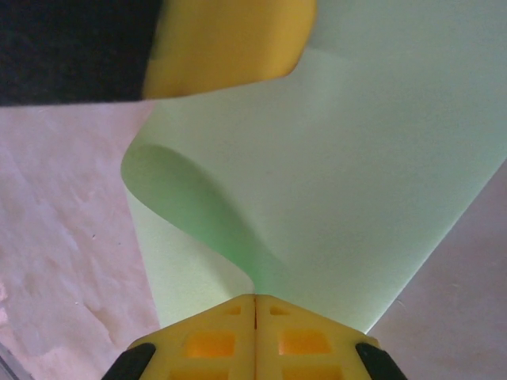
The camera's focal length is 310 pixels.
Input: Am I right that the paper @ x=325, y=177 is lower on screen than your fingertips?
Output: no
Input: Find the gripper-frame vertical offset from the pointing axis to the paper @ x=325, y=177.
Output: up 3.9 centimeters
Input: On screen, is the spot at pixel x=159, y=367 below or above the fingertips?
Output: below
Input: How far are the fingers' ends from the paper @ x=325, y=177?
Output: 4.5 centimeters
